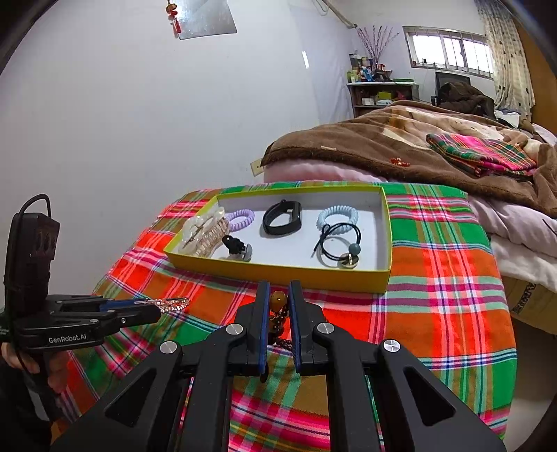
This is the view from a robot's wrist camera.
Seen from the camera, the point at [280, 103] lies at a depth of 129.1 cm.
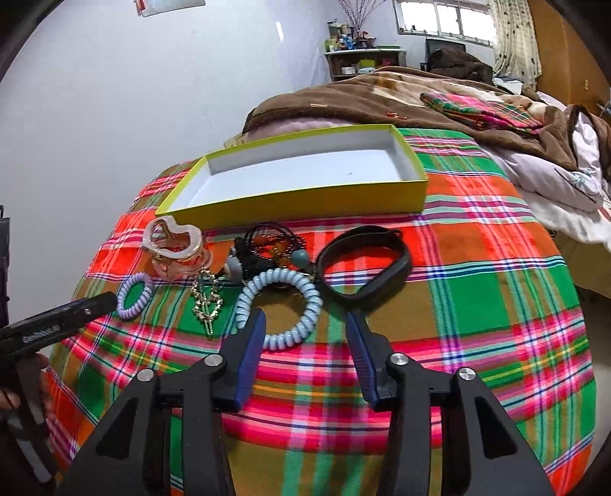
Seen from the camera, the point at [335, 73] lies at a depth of 180.6 cm.
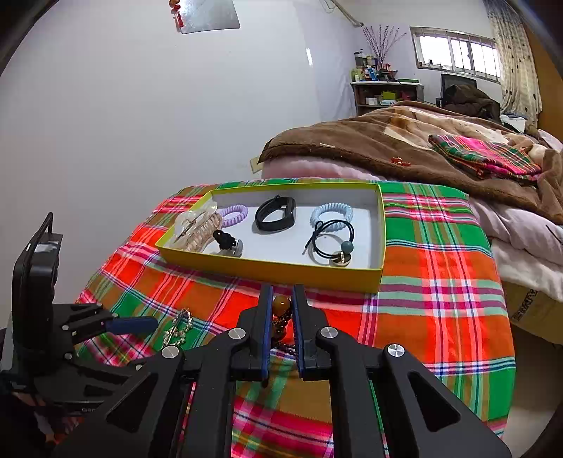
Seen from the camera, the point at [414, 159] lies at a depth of 45.7 cm.
